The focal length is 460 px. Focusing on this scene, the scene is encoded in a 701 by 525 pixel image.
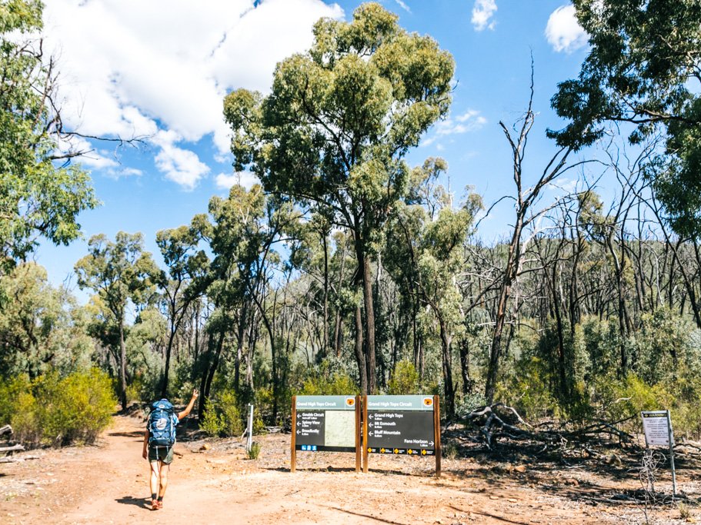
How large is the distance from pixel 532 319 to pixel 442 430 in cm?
3710

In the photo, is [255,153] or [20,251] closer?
[20,251]

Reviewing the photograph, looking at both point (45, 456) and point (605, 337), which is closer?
point (45, 456)

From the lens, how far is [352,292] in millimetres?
16790

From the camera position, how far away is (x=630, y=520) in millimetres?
6069

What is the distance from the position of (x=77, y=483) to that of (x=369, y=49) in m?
14.8

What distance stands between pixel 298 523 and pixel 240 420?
560 inches

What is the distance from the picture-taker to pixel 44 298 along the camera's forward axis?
23258 mm

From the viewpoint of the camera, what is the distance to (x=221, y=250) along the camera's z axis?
2522cm

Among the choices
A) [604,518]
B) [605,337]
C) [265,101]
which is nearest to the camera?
[604,518]

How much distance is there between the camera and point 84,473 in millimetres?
10274

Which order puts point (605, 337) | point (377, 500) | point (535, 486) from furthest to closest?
point (605, 337) > point (535, 486) > point (377, 500)

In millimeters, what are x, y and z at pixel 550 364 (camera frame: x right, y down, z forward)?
(10874, 5564, 25424)

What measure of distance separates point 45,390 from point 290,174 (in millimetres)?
11403

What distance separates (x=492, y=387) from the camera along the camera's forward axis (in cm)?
1435

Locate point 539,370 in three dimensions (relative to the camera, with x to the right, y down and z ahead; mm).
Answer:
(8604, 4898, 21250)

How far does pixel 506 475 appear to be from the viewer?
32.4 ft

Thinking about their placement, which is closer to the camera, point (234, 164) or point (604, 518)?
point (604, 518)

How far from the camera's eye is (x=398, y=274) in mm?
27574

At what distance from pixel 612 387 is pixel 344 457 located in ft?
27.8

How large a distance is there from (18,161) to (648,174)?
1507 cm

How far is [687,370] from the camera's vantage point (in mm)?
19539

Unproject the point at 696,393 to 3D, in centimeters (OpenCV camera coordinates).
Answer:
(1182, 447, 1610)
